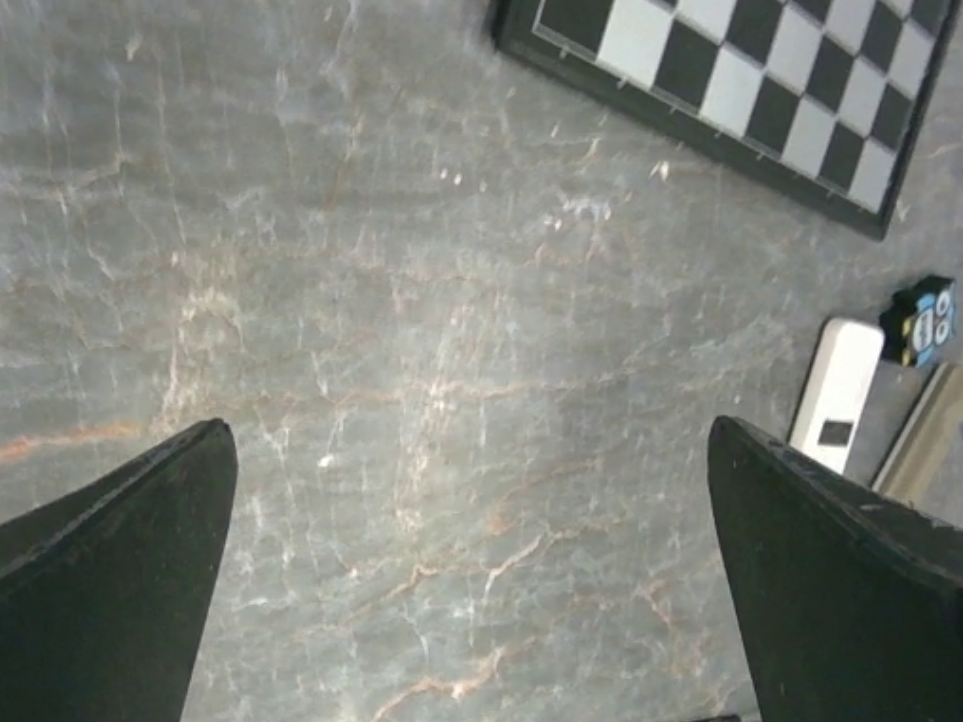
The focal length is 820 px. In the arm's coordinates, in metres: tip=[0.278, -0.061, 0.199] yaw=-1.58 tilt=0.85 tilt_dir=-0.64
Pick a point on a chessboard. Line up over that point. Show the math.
Chessboard: pixel (730, 0)
Where the gripper would land: (192, 286)
Gap right in the image ≈ 0.253 m
Gap up in the image ≈ 0.116 m
Image right, in the arm's axes = (cos(yaw), sin(yaw)) = (cos(-1.58), sin(-1.58)) = (-0.009, -1.000)
Image up, in the arm's axes = (-sin(yaw), cos(yaw)) = (1.000, -0.009)
Move = gap right · image right + gap up · image up = 0.253 · (-0.009, -1.000) + 0.116 · (1.000, -0.009) = (0.114, -0.254) m
Goal = tip + move = (0.278, -0.061) + (0.114, -0.254) = (0.392, -0.315) m
Length of the move = √(0.114² + (-0.254)²) = 0.278 m
Lined up before moving (within 0.02 m)? 0.278 ≥ 0.02, so no
